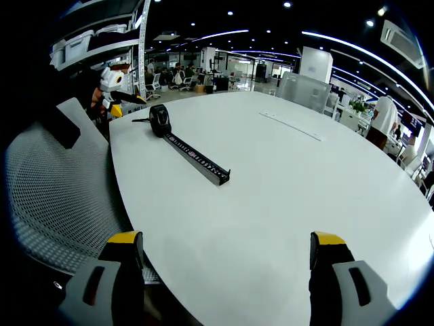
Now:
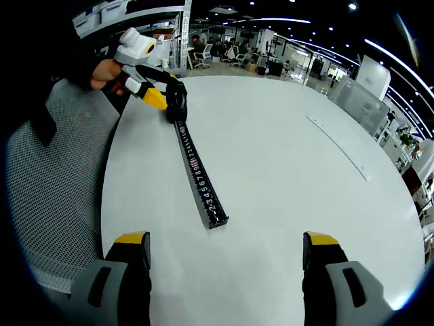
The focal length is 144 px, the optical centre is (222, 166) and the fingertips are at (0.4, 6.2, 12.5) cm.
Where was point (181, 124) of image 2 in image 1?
[169, 136]
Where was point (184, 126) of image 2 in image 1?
[173, 136]
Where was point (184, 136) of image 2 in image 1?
[176, 142]
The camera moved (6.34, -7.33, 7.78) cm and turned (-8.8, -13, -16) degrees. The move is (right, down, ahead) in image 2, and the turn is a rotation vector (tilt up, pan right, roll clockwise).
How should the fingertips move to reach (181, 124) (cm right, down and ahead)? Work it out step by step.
Same point in image 1: (169, 136)
Lens distortion: small
Corrected for the turn = (169, 136) rotated by (8.8, 13, 16) degrees = (215, 105)
Parallax in x = 215 − 181 = 34 px
Pixels from centre = 215 − 222 = -7 px
Depth = (focal length × move right − pixels from centre × move ahead) / parallax = (144 × 6.34 − (-7) × 7.78) / 34 = (912.96 − (-54.46)) / 34 = 967.42 / 34 = 28.5 cm
Right of the camera ≈ -8.5 cm
Down from the camera ≈ -8.9 cm
Offset = (right, down, depth) − fingertips = (-8.5, -8.9, 28.5) − (0.4, 6.2, 12.5) = (-8.9, -15.1, 16.0) cm
Is that point where the fingertips would close? no
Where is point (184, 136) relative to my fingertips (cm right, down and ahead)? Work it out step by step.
Same point in image 1: (176, 142)
Lens distortion: small
Corrected for the turn = (176, 142) rotated by (8.8, 13, 16) degrees = (220, 113)
Parallax in x = 220 − 184 = 36 px
Pixels from centre = 220 − 222 = -2 px
Depth = (focal length × move right − pixels from centre × move ahead) / parallax = (144 × 6.34 − (-2) × 7.78) / 36 = (912.96 − (-15.56)) / 36 = 928.52 / 36 = 25.8 cm
Right of the camera ≈ -6.9 cm
Down from the camera ≈ -5.7 cm
Offset = (right, down, depth) − fingertips = (-6.9, -5.7, 25.8) − (0.4, 6.2, 12.5) = (-7.3, -11.9, 13.3) cm
Is that point where the fingertips would close? no
